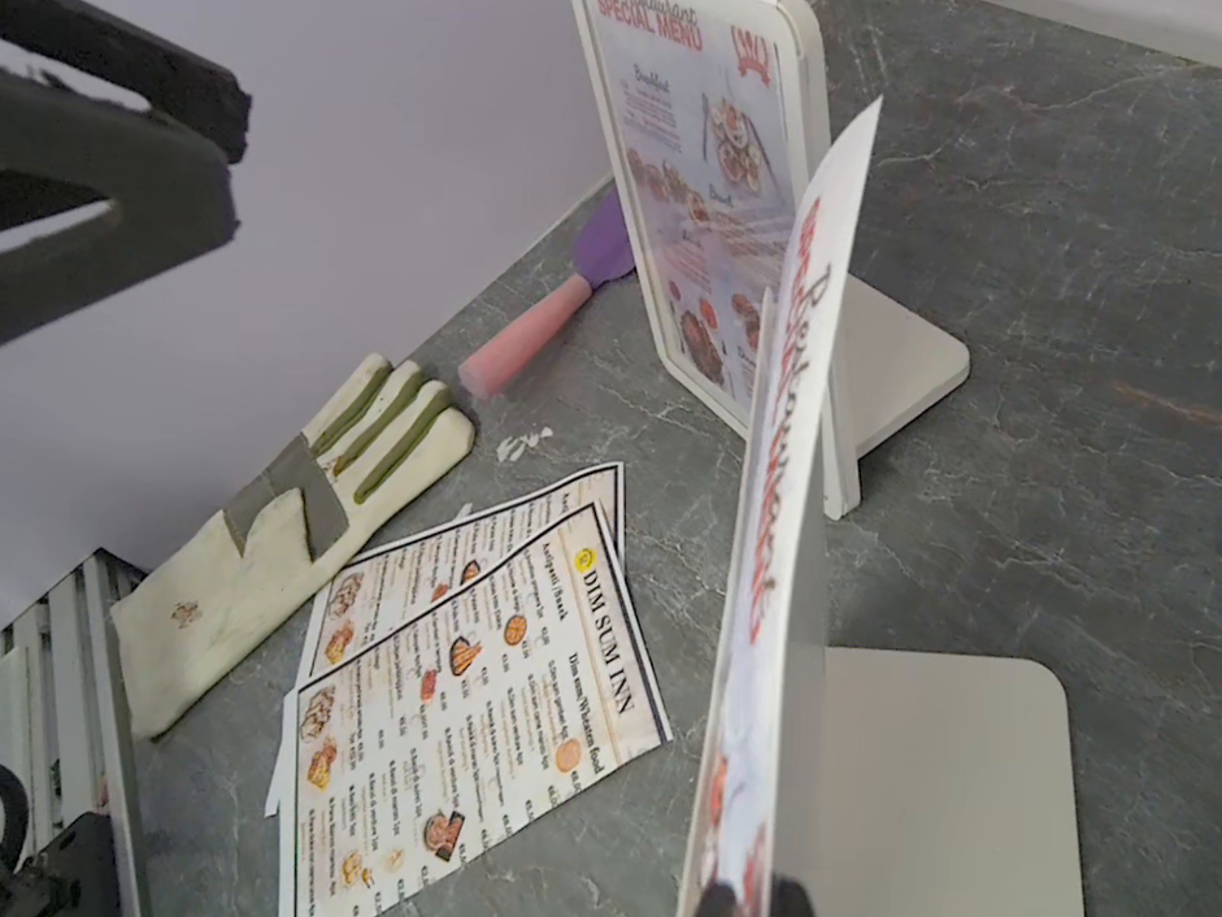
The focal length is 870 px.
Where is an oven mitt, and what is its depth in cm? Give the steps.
Position in the image: (385, 440)
Opposite edges: (123, 679), (440, 383)
Size in the image = √((440 − 123)² + (679 − 383)²) = 434 px
True size ≈ 26.1 cm
Distance = focal length × true size / size in the image = 870 × 26.1 / 434 = 52.3 cm
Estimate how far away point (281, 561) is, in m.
0.541
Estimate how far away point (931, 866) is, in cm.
31.3
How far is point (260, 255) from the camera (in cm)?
58.7
